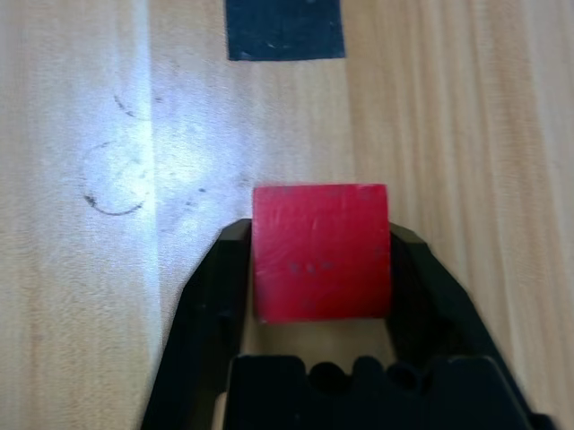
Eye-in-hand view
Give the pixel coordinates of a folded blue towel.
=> I can't see the folded blue towel here.
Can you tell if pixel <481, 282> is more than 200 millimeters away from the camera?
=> No.
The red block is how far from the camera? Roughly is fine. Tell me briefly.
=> About 106 millimeters.
